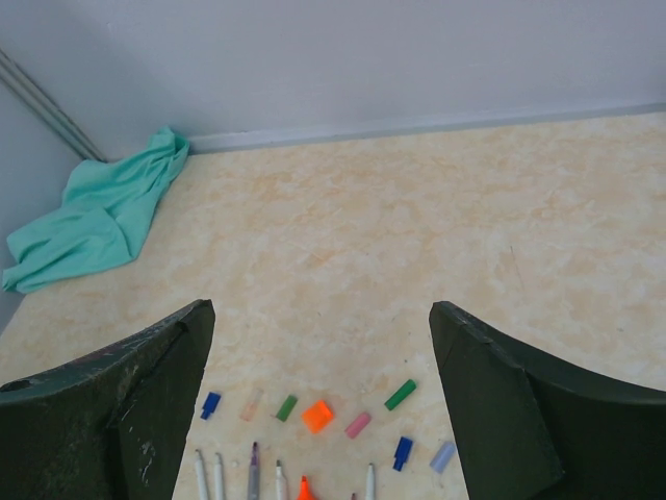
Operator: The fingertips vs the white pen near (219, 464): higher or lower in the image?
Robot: Higher.
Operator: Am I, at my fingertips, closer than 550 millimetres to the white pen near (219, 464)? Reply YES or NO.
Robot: YES.
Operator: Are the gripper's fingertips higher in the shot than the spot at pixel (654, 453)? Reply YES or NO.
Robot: YES.
